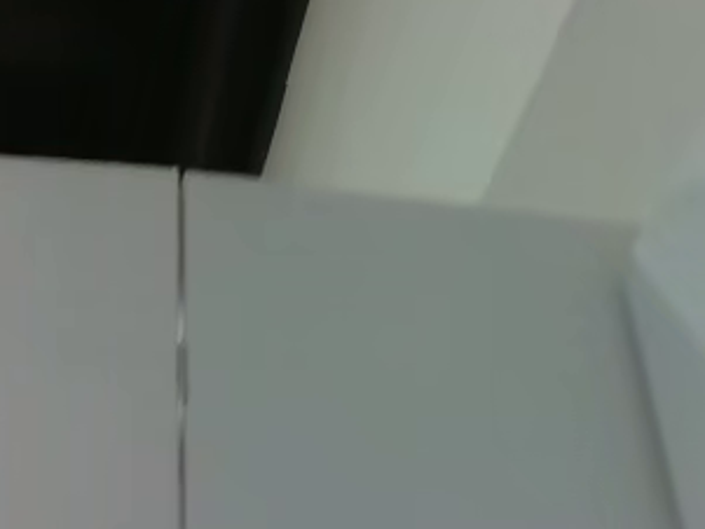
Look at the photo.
Between pixel (188, 385) and pixel (432, 43), the greater distance from the camera belongs to pixel (432, 43).
Straight-line distance, pixel (432, 43) to pixel (188, 385): 154.7 centimeters.
As the crow flies, pixel (582, 385) to pixel (481, 176) is 110.0 centimeters.
Measured in 3D, the distance from pixel (509, 473) to pixel (371, 106) is 192.8 centimeters.
The estimated depth of pixel (582, 385) from the camera is 109.3 centimeters.
Along the optical axis, pixel (371, 106) is offset behind pixel (235, 511) by 193.1 centimeters.
